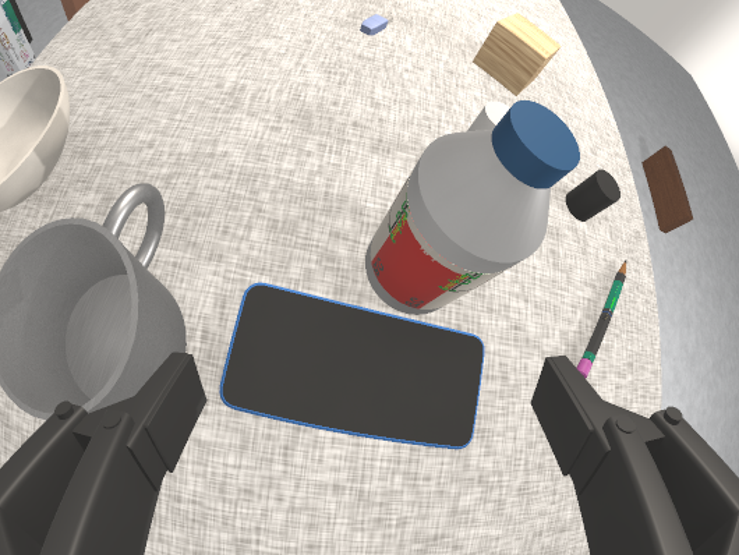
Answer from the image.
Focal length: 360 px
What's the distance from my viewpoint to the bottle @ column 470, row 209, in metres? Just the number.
0.126
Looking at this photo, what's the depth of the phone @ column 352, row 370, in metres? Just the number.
0.196
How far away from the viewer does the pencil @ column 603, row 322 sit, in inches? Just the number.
9.8
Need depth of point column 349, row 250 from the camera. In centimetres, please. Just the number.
22.7
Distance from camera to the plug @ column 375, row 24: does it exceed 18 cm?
Yes
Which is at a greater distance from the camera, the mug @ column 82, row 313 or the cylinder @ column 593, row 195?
cylinder
